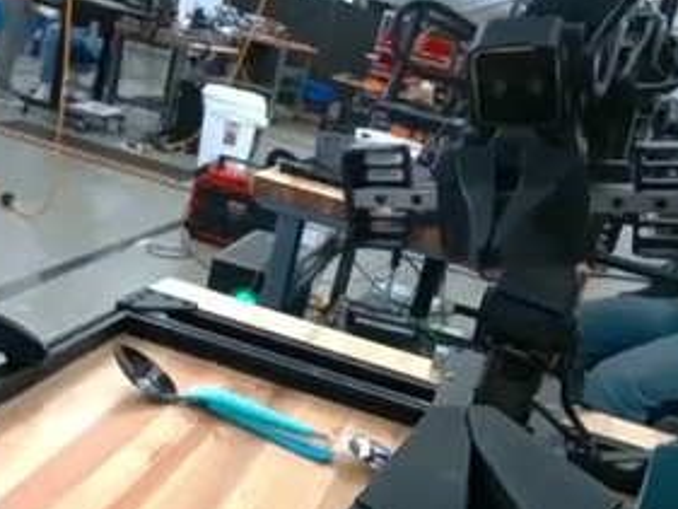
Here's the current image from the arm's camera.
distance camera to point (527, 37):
15.4 in
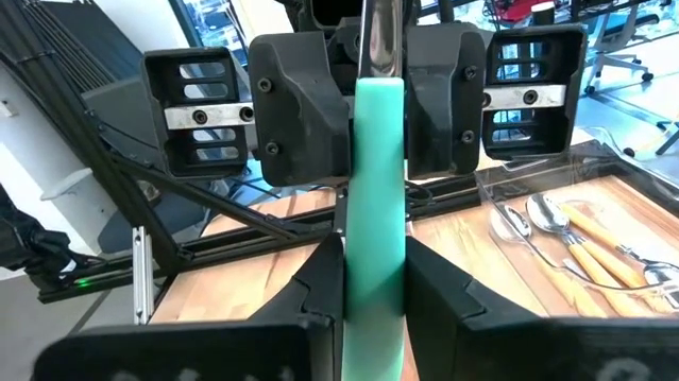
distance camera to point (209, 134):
6.5 in
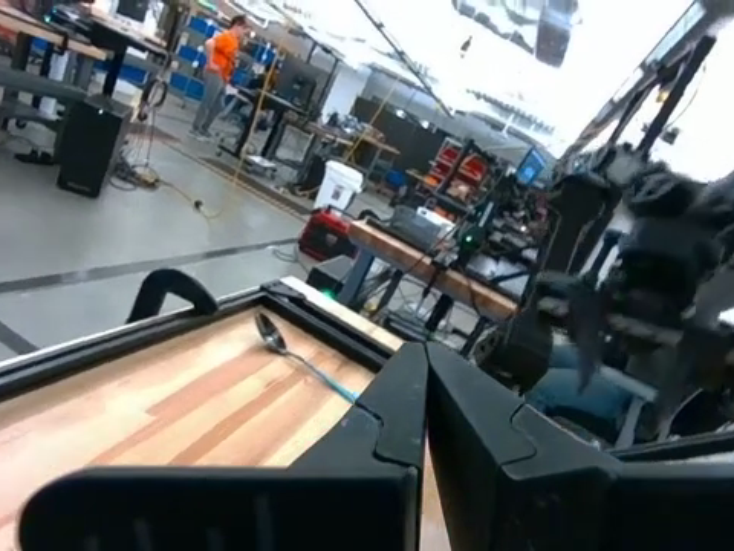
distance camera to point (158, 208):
142.1 in
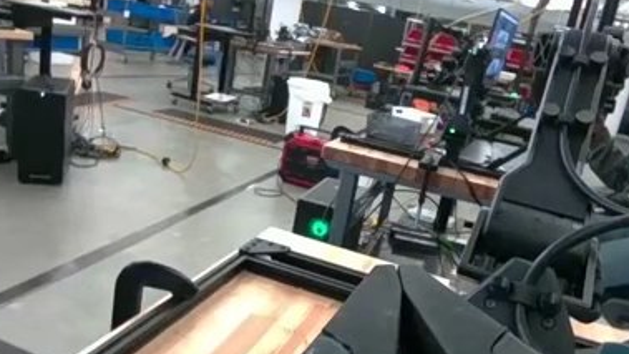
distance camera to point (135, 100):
223.7 in
